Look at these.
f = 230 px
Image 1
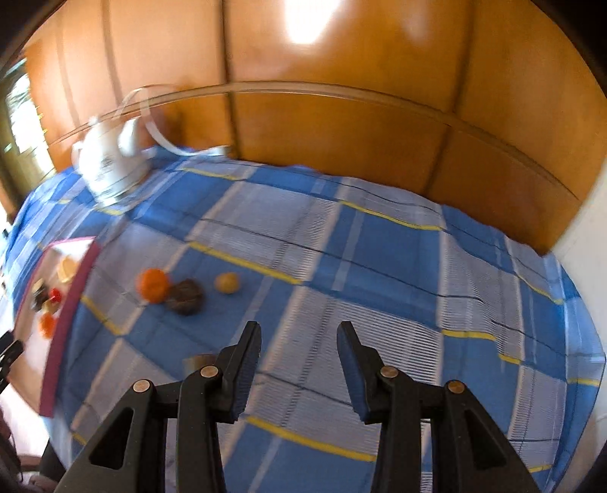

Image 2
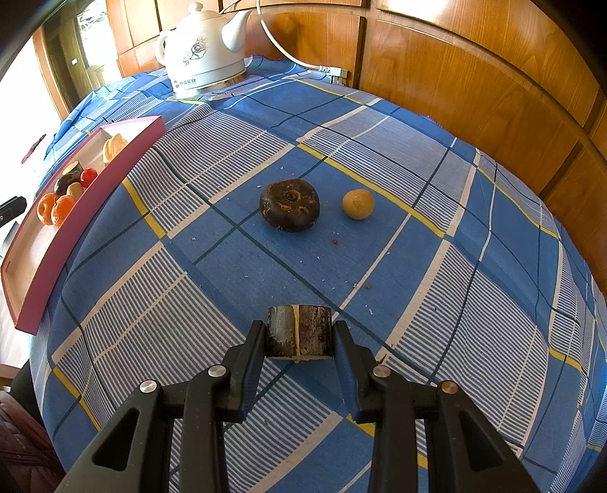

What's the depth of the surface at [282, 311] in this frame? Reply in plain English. From the lens, the surface at [282, 311] is about 11.1 centimeters away.
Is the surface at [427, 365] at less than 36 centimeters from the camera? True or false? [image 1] true
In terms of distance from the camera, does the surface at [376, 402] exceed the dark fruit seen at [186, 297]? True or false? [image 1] false
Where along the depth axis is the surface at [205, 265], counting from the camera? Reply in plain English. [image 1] The camera's distance to the surface at [205, 265] comes out to 28.1 centimeters.
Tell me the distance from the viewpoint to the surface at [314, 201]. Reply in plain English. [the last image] Judging by eye, the surface at [314, 201] is 15.9 centimeters from the camera.
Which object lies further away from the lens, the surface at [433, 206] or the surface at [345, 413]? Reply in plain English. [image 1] Comparing the surface at [345, 413] and the surface at [433, 206], the more distant object is the surface at [433, 206].
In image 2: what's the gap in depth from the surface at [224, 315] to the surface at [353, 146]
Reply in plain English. The distance from the camera to the surface at [353, 146] exceeds that to the surface at [224, 315] by 7.9 centimeters.
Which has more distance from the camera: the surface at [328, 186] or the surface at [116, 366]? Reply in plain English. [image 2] When the surface at [116, 366] and the surface at [328, 186] are compared by camera distance, the farther is the surface at [328, 186].
